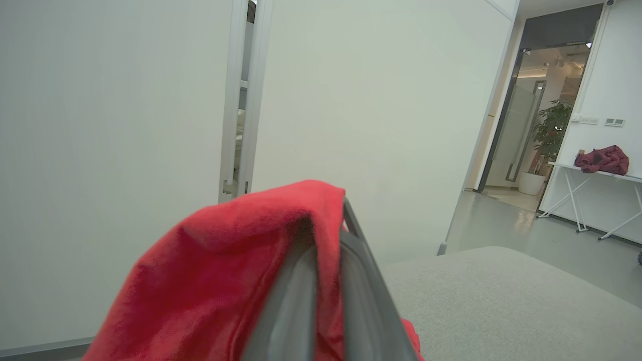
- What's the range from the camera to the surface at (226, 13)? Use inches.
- 21.5 inches
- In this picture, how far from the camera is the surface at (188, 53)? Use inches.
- 21.0 inches
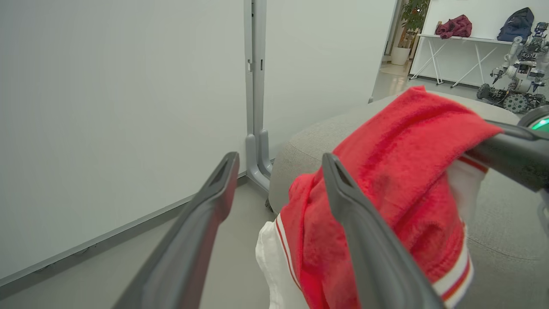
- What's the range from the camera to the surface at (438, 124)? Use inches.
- 4.9 inches
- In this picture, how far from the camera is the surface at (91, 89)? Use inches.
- 16.7 inches
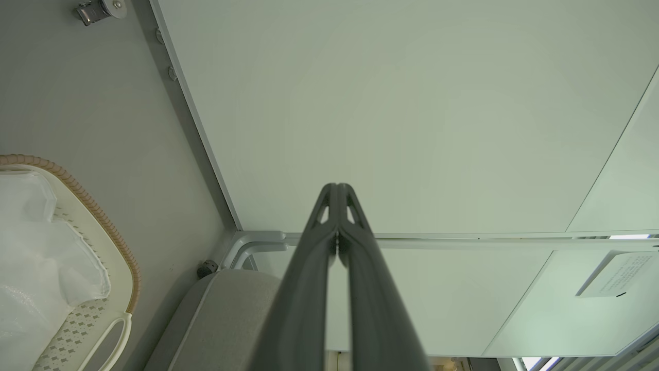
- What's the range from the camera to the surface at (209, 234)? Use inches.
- 33.9 inches
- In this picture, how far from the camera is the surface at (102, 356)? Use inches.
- 18.2 inches
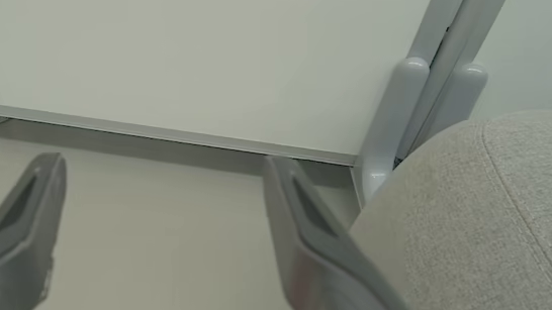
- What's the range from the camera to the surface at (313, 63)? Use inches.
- 24.8 inches
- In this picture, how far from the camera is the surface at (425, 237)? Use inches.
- 13.6 inches
